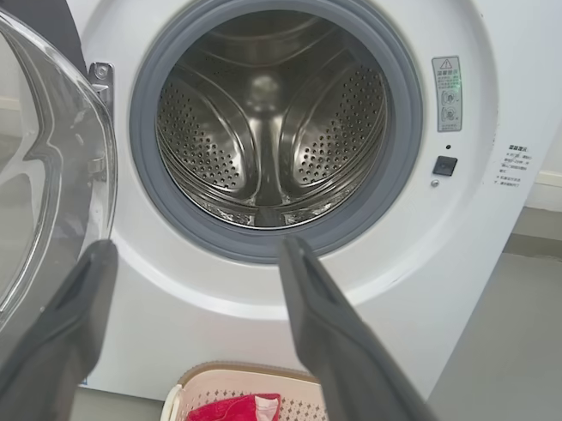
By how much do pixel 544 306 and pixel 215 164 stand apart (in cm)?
124.3

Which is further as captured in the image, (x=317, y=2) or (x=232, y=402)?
(x=232, y=402)

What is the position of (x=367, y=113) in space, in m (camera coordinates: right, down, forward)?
(0.098, -0.111, 0.507)

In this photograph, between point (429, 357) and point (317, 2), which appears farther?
point (429, 357)

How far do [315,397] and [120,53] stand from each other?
544mm

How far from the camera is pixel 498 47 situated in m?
0.450

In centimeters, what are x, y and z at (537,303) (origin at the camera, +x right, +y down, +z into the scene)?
(75.1, 27.8, 137.5)

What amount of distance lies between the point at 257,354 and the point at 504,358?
72.9cm

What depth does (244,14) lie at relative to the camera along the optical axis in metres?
0.453

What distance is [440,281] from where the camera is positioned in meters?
0.565

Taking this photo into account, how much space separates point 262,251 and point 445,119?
267 mm

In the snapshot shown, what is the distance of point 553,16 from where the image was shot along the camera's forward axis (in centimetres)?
42.6

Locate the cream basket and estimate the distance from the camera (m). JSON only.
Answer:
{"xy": [180, 406], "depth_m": 0.551}

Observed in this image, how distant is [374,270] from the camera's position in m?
0.574

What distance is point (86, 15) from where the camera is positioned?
16.65 inches

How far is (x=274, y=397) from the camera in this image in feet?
2.036

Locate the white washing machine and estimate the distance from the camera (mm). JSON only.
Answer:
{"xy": [506, 37], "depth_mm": 443}

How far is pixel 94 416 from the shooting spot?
0.602 metres
